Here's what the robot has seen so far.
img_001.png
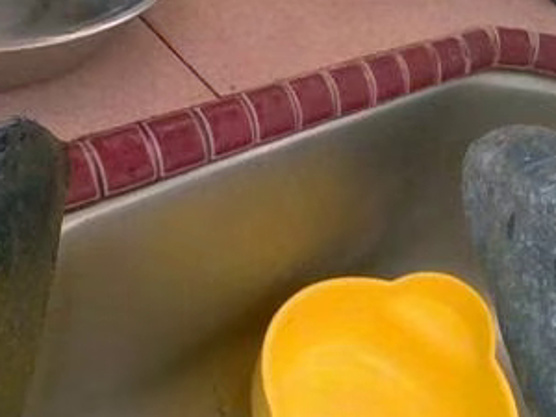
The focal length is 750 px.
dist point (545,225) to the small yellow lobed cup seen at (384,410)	25.9 centimeters
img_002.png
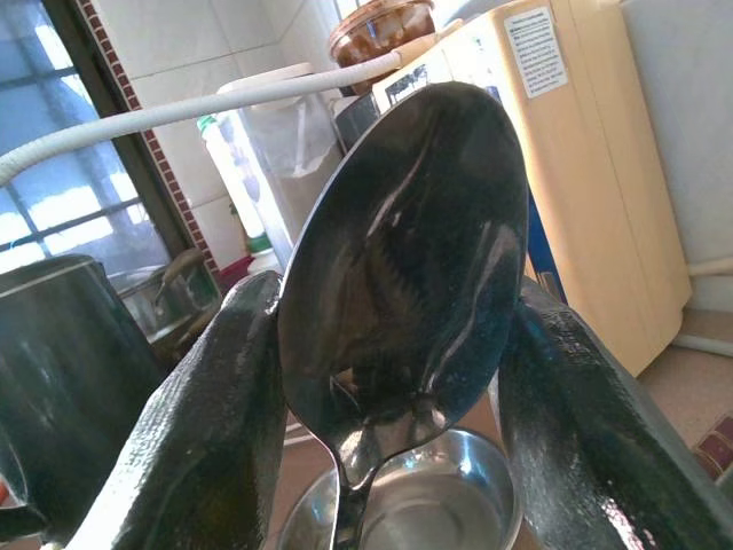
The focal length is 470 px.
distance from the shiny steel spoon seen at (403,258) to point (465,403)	3.1 centimeters
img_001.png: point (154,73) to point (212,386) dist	14.2 centimeters
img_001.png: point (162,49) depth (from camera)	26.2 centimeters
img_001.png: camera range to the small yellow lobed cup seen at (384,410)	32.6 centimeters
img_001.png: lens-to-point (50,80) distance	23.5 centimeters
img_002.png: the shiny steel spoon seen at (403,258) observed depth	8.0 centimeters
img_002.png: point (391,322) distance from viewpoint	8.3 centimeters
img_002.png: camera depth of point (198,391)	6.1 centimeters
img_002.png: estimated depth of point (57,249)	85.6 centimeters
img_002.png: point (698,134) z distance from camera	35.8 centimeters
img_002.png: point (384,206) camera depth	7.6 centimeters
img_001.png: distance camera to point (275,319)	31.6 centimeters
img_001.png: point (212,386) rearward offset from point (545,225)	24.3 centimeters
